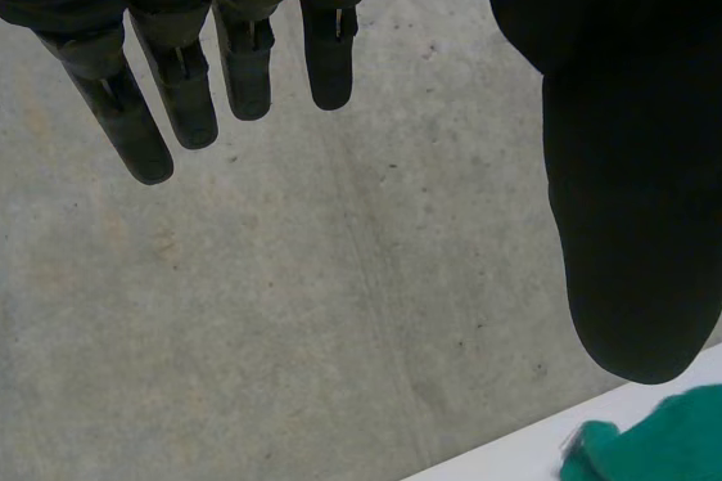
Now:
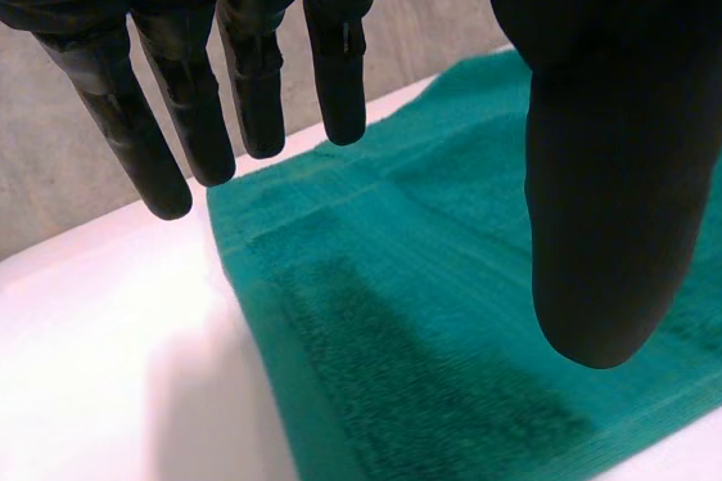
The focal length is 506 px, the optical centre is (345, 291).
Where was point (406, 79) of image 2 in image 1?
[423, 464]
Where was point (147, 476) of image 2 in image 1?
out of view
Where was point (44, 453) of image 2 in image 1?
out of view
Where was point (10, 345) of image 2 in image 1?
out of view
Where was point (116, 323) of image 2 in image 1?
out of view
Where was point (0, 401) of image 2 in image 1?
out of view
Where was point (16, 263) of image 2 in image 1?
out of view
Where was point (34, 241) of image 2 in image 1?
out of view
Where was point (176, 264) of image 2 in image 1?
out of view
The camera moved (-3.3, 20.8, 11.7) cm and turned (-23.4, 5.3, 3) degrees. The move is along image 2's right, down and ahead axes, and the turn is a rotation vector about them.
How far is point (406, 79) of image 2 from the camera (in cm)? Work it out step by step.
In image 1: (423, 464)
Lens distortion: small
Corrected for the turn = (423, 464) rotated by (23.4, -5.3, -3) degrees = (375, 247)
Parallax in y = 247 − 79 = 168 px
Pixels from centre = 247 − 291 = -44 px
Depth = (focal length × move down − pixels from centre × move ahead) / parallax = (506 × 20.8 − (-44) × 11.7) / 168 = (10524.8 − (-514.8)) / 168 = 11039.6 / 168 = 65.7 cm
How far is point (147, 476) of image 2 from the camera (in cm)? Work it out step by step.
In image 1: out of view, so can't triangulate
Depth ≈ 21.1 cm
